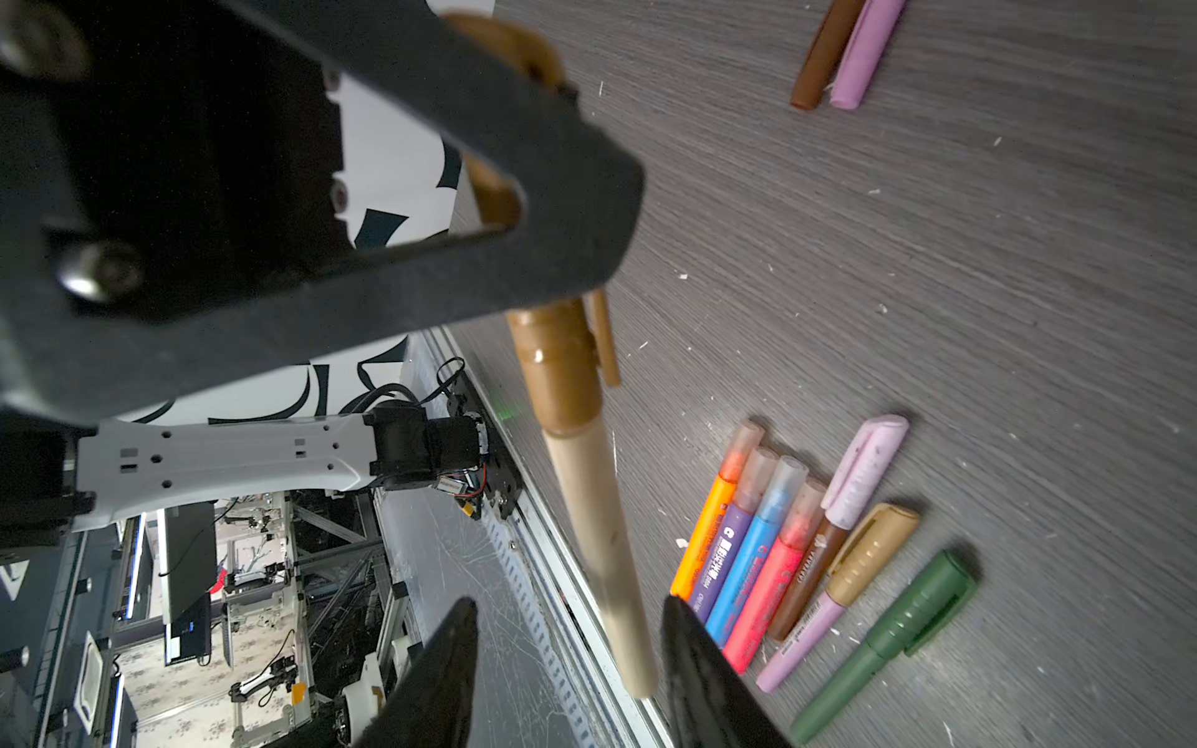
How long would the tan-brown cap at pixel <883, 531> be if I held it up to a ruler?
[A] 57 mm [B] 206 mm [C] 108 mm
A
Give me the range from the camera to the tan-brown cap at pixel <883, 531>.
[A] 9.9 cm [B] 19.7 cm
B
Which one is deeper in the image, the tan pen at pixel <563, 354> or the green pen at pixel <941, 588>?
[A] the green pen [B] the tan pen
A
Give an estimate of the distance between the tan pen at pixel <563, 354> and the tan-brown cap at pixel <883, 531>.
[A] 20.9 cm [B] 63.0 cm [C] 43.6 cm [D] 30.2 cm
A
